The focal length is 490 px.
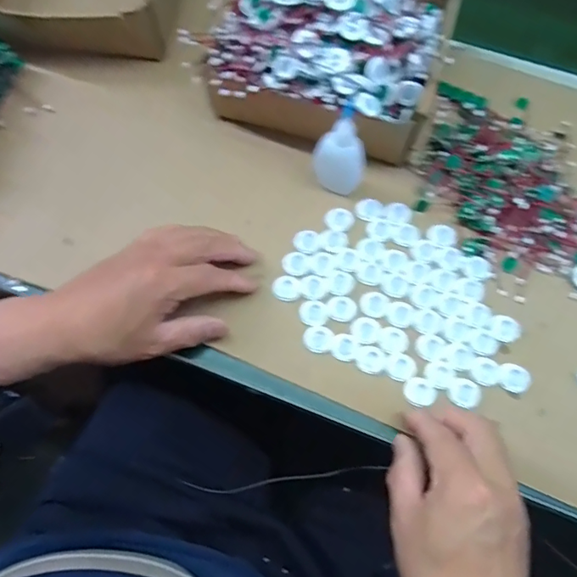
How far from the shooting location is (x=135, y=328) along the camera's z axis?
36.5cm

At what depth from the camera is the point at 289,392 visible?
407 mm

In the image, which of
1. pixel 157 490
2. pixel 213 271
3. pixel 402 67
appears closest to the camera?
pixel 213 271

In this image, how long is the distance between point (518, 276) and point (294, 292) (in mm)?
203

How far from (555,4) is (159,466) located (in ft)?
2.58

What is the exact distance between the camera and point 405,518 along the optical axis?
317 millimetres

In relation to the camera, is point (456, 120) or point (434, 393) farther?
point (456, 120)

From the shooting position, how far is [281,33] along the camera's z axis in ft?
1.45

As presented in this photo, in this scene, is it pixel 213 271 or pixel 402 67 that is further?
pixel 402 67

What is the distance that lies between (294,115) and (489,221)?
0.679 feet

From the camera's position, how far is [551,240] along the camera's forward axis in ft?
1.45

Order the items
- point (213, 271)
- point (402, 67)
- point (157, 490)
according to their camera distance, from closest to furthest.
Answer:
point (213, 271) → point (402, 67) → point (157, 490)

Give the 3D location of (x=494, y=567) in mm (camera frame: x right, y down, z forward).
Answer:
(119, 161, 282)

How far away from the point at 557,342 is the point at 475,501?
19.4 cm

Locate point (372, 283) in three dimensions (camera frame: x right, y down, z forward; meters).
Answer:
(0.074, -0.004, 0.434)

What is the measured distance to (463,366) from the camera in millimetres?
407

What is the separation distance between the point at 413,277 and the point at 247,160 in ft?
1.10

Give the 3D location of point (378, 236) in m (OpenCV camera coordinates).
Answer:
(0.084, -0.049, 0.455)

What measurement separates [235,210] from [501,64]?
14.95 inches

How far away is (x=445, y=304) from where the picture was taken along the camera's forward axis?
0.43 meters

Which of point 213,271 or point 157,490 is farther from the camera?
point 157,490

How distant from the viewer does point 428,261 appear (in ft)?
1.45

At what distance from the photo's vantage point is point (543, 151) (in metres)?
0.47
